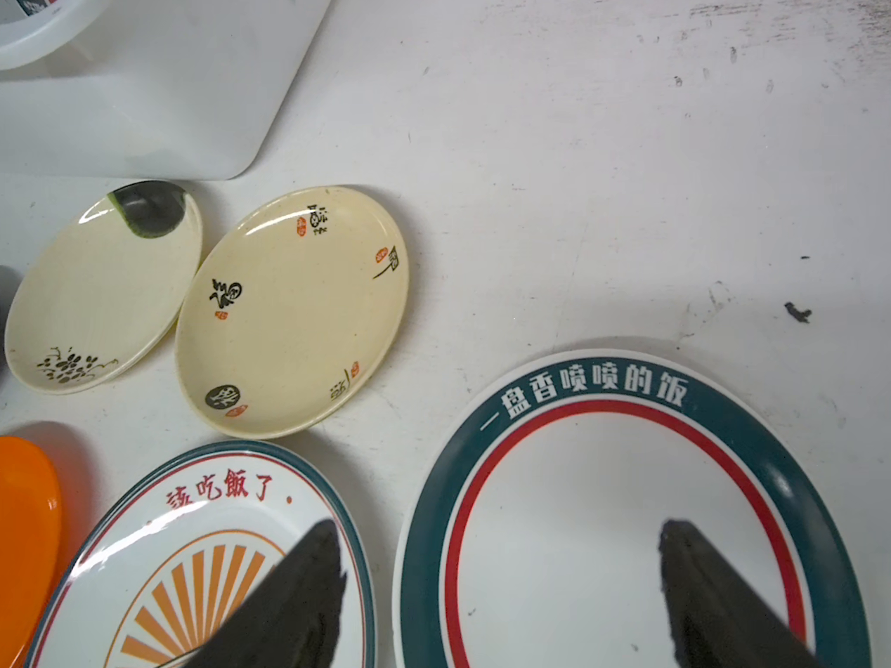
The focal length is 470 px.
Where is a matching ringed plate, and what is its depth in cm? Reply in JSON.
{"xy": [615, 477], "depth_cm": 21.5}
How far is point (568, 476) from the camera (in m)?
0.220
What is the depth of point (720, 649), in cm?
6.9
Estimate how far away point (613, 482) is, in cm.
21.4
